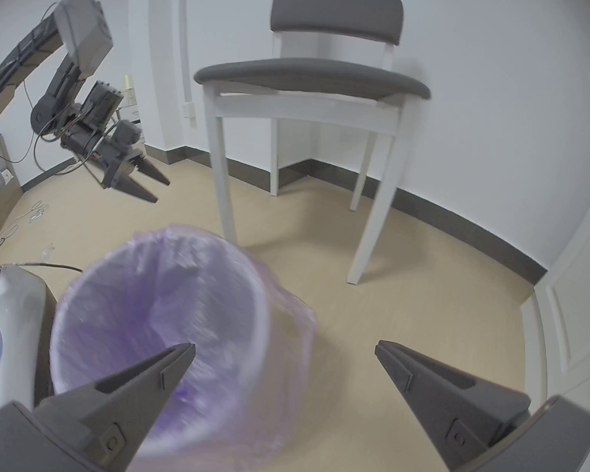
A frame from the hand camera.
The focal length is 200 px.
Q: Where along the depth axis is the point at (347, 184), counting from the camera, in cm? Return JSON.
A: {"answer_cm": 90.2}
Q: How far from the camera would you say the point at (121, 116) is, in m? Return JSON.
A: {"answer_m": 1.523}
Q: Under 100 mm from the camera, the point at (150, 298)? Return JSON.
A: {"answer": false}
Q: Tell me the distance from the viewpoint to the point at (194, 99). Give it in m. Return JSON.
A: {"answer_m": 0.868}
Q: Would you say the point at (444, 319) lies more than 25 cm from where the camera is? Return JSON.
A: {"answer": true}
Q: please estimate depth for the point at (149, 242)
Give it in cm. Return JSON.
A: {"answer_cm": 20.7}
